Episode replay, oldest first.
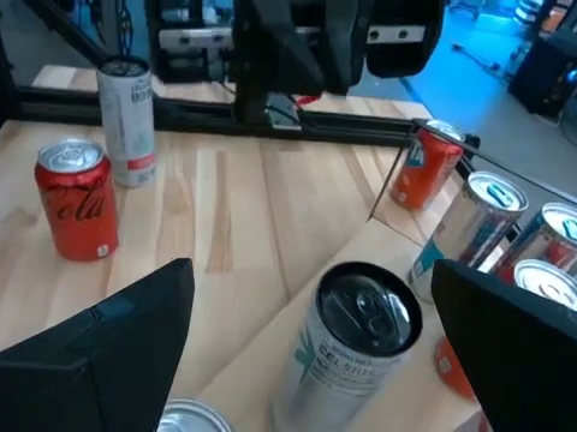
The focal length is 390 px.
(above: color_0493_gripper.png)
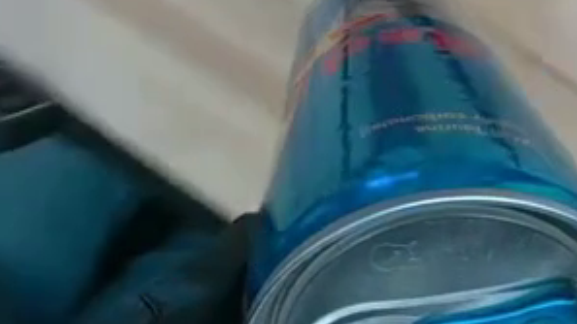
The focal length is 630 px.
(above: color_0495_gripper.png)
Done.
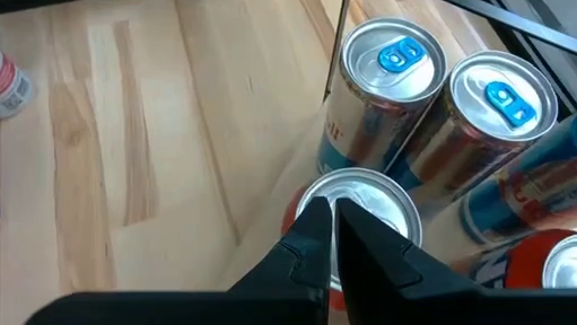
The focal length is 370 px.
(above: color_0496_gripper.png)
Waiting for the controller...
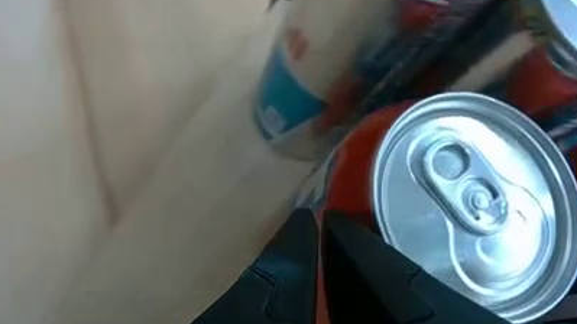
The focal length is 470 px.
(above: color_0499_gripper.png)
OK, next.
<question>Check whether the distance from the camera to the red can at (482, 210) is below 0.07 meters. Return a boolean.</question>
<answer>False</answer>
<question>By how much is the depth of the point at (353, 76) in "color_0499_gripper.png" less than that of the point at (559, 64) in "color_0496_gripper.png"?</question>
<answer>0.223 meters</answer>
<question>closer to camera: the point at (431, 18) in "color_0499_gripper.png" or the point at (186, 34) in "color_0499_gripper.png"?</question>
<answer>The point at (431, 18) in "color_0499_gripper.png"</answer>
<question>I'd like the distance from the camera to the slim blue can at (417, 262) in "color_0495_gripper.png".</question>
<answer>~0.072 meters</answer>
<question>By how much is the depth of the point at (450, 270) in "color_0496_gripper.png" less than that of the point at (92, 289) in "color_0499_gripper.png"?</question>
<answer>0.133 meters</answer>
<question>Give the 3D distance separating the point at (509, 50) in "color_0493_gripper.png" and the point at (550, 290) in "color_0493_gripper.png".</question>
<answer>~4.562 meters</answer>
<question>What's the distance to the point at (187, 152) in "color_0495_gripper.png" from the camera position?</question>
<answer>~0.406 meters</answer>
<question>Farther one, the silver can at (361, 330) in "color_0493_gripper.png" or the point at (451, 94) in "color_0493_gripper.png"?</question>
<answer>The point at (451, 94) in "color_0493_gripper.png"</answer>
